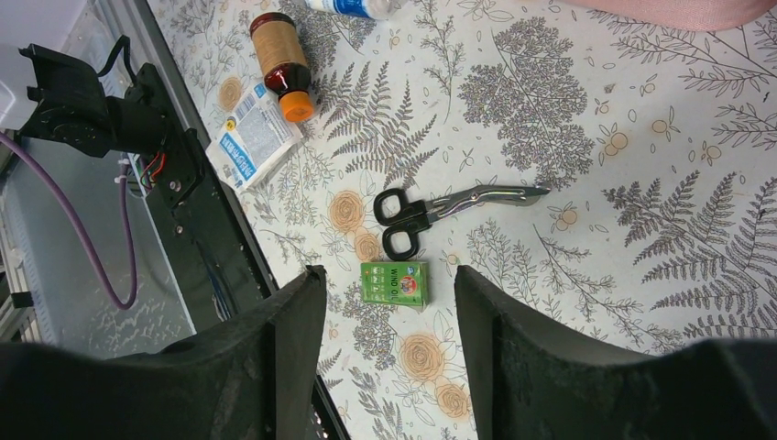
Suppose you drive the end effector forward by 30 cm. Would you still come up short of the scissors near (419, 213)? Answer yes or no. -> No
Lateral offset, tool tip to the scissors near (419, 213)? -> Right: 0.023 m
